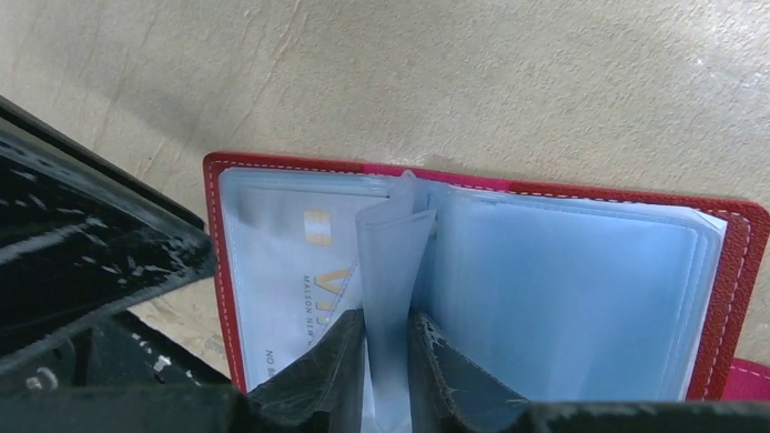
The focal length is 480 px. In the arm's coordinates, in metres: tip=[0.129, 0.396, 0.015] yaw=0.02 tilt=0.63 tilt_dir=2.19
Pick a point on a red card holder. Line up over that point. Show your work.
Red card holder: pixel (745, 215)
Going straight down, the gripper lands at: (386, 325)
Offset right in the picture ≈ 0.087 m
Offset up in the picture ≈ 0.042 m
Picture right, in the arm's axes = (cos(yaw), sin(yaw)) = (cos(0.02), sin(0.02)) = (1.000, 0.020)
Picture up, in the arm's axes = (-sin(yaw), cos(yaw)) = (-0.020, 1.000)
Move = offset right × picture right + offset up × picture up = 0.087 × (1.000, 0.020) + 0.042 × (-0.020, 1.000) = (0.086, 0.044) m
Target = tip + move = (0.129, 0.396) + (0.086, 0.044) = (0.215, 0.440) m
Distance to move = √(0.086² + 0.044²) = 0.097 m
Lined up to begin with (within 0.02 m)? 0.097 ≥ 0.02, so no
